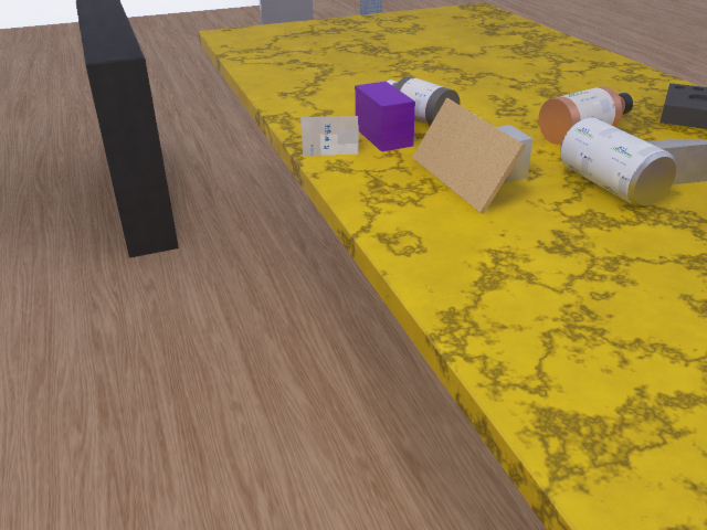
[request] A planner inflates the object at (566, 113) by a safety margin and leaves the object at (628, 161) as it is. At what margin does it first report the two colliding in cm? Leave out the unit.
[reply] 4.5
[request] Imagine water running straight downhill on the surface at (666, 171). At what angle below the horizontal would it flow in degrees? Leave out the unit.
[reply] 90
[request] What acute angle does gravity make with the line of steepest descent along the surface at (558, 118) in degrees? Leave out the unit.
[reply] 0
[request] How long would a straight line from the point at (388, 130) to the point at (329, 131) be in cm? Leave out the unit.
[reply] 7.7
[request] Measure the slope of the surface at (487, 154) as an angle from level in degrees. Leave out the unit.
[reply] 58
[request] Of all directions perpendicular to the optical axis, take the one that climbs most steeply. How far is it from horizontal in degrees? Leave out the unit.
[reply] 57
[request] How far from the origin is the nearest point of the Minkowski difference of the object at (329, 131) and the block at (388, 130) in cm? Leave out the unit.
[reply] 1.5
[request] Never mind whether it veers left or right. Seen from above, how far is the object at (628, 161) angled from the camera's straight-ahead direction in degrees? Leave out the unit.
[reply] 24
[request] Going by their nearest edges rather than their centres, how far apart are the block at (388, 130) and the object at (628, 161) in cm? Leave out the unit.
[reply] 19.1
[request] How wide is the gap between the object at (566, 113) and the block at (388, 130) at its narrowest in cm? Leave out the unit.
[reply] 17.4
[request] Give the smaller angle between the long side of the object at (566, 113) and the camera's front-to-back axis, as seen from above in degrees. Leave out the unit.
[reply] 60
